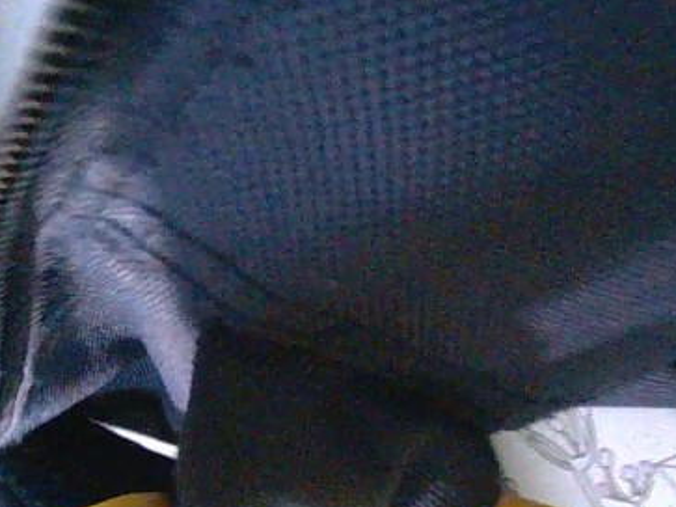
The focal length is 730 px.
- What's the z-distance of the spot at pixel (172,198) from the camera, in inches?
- Approx. 3 in
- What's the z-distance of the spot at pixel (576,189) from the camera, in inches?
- Approx. 3 in
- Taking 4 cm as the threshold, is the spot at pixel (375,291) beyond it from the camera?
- Yes
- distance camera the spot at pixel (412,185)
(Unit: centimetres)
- Approx. 7 cm
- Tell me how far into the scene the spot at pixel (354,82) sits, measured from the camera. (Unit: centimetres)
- Approx. 7 cm
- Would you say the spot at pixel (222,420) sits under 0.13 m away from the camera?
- Yes
